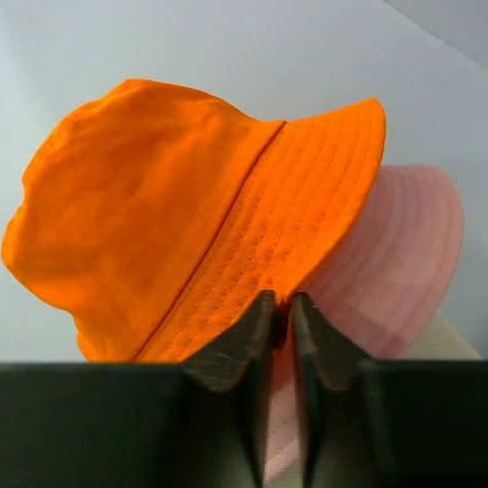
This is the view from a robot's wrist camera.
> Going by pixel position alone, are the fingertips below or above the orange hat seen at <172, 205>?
Below.
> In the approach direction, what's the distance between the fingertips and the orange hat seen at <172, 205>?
Approx. 4.3 centimetres.
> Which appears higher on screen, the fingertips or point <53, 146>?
Point <53, 146>.
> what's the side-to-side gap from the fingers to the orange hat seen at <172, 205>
Left 4.6 centimetres.
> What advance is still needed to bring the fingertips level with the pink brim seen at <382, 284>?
Approx. 1.2 centimetres.
